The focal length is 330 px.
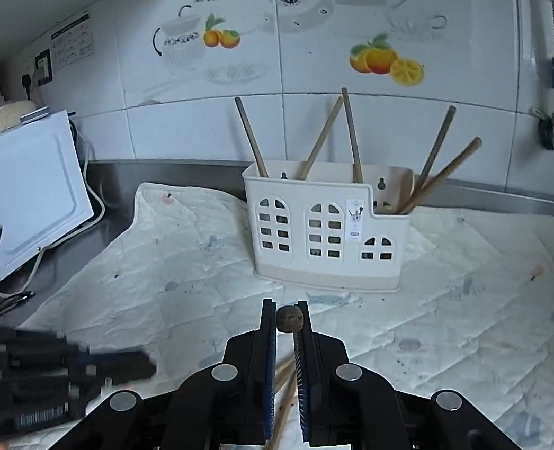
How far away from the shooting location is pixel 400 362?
0.943ft

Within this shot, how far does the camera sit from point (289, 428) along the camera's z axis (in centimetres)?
23.7

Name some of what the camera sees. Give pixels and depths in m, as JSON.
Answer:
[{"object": "white appliance", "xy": [17, 197], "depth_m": 0.455}, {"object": "quilted white cloth", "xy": [493, 334], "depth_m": 0.292}, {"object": "chopstick", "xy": [289, 317], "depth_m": 0.110}, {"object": "white utensil holder", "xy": [327, 228], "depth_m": 0.363}]

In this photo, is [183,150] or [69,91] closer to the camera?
[183,150]

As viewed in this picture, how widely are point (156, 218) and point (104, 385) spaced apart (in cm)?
45.2

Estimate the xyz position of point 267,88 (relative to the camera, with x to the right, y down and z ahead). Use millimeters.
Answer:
(-15, -200, 448)

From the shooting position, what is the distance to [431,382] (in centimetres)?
25.9

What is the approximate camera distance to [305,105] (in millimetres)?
440

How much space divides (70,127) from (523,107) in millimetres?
770

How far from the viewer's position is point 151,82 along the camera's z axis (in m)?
0.515

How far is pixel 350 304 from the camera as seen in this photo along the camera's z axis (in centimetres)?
37.1

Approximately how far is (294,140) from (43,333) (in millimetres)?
405

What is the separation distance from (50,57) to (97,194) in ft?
1.244

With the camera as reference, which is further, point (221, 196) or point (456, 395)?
point (221, 196)

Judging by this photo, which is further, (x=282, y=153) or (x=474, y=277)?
(x=282, y=153)

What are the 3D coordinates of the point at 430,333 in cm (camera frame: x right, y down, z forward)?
(16.8, 11.8, 31.4)

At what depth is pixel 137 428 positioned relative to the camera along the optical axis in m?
0.061

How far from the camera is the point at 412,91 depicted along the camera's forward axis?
37.4cm
